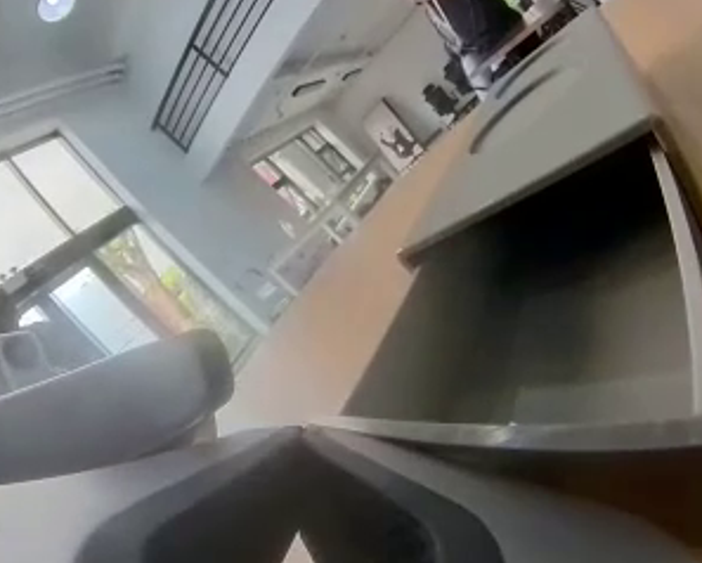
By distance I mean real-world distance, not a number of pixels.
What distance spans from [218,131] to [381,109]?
11.677ft

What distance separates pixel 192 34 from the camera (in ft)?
14.771

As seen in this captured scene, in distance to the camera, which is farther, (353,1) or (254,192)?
(254,192)

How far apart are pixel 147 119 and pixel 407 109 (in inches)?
212.96

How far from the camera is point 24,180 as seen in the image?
4002 mm

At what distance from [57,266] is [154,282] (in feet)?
4.851

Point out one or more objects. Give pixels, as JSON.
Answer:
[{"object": "drawer", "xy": [568, 320]}]

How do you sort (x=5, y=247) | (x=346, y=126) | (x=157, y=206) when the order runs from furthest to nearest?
(x=346, y=126), (x=157, y=206), (x=5, y=247)

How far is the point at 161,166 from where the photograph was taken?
546.9 centimetres

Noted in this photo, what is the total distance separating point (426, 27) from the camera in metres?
6.128

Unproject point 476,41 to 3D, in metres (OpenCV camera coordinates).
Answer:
(0.907, -1.620, 2.088)

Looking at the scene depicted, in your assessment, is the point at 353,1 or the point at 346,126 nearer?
the point at 353,1

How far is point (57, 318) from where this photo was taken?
12.897 ft

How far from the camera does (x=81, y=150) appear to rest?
4655mm

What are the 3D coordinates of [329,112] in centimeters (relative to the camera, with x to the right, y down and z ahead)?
(-43.1, -382.3, 748.2)

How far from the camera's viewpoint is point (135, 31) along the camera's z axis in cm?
463.4

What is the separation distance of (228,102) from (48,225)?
3.474 metres

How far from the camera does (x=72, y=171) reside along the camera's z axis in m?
4.617
